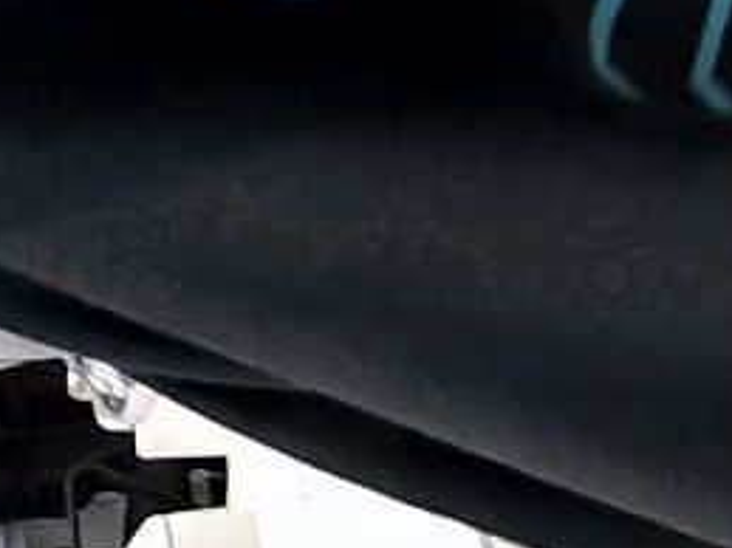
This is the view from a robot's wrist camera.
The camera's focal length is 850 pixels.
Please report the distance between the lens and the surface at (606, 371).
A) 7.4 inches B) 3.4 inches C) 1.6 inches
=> B
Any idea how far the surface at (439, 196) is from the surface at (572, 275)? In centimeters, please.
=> 1.4 centimeters
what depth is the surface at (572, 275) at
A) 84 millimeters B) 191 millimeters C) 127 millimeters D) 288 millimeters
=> A
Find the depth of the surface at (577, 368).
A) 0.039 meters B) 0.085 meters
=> B
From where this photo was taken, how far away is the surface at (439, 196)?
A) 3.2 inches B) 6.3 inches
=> A
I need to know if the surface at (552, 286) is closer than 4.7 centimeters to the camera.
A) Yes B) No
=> B
